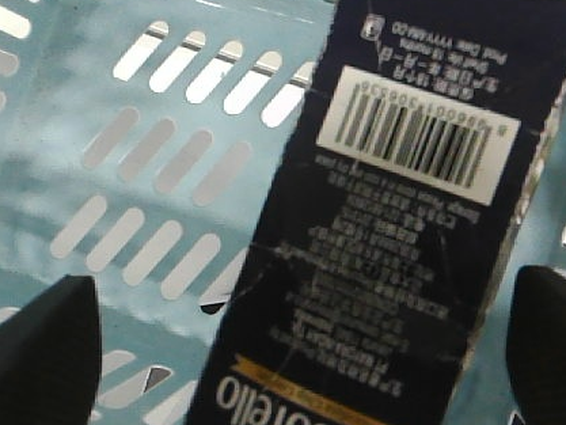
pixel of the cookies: column 410, row 243
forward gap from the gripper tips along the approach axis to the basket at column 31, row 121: 19.6 cm
